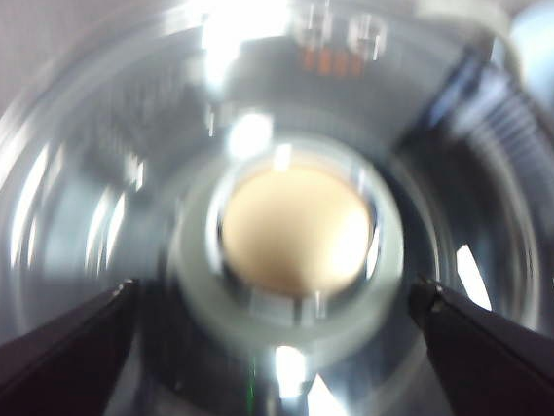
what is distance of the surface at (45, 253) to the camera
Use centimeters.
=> Close to 19.1 cm.
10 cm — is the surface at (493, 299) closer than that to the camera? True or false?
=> False
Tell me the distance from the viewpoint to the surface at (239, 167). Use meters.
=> The camera is 0.128 m from the surface at (239, 167).
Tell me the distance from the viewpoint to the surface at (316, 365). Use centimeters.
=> About 18.2 cm.
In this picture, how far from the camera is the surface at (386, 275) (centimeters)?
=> Looks like 13.8 cm.
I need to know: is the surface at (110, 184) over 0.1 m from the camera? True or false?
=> True
